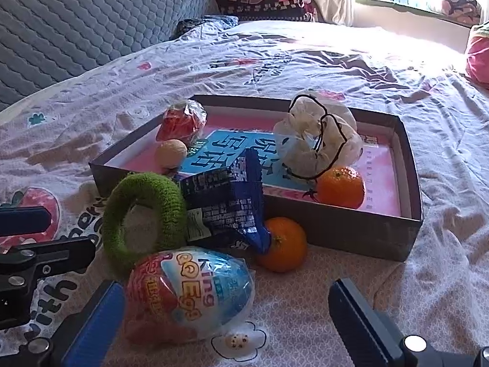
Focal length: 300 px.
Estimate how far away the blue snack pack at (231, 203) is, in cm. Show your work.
Actual size ≈ 5.1 cm
Edges: (187, 210), (263, 199)
Size in pixels = √((263 - 187)² + (210 - 199)²) = 77 px
Distance = focal length · actual size / size in pixels = 300 · 5.1 / 77 = 19.9 cm
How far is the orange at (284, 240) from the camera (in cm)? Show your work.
Actual size ≈ 3.7 cm
Edges: (277, 272), (290, 219)
Size in pixels = √((290 - 277)² + (272 - 219)²) = 55 px
Distance = focal length · actual size / size in pixels = 300 · 3.7 / 55 = 20.2 cm
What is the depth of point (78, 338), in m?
0.07
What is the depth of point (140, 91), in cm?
51.8
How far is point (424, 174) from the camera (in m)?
0.28
